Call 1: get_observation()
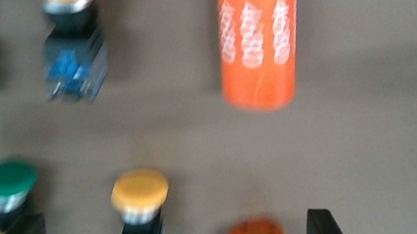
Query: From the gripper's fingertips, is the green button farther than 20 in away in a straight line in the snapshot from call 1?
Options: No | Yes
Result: No
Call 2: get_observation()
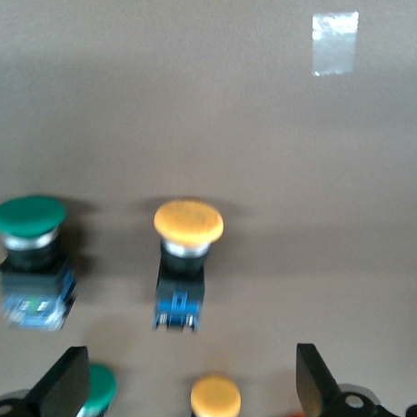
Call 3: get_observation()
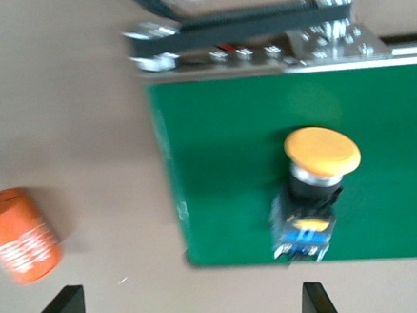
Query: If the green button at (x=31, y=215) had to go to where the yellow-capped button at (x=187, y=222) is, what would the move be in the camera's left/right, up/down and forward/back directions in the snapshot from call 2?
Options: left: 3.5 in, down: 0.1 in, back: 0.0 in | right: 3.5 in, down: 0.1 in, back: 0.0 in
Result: right: 3.5 in, down: 0.1 in, back: 0.0 in
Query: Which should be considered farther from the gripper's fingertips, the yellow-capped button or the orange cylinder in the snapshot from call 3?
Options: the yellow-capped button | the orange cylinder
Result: the orange cylinder
